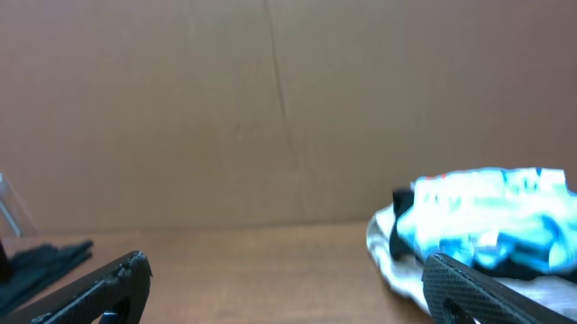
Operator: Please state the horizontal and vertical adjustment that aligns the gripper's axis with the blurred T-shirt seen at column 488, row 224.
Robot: right 235 mm and down 137 mm
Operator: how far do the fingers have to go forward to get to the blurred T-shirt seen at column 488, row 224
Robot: roughly 207 mm
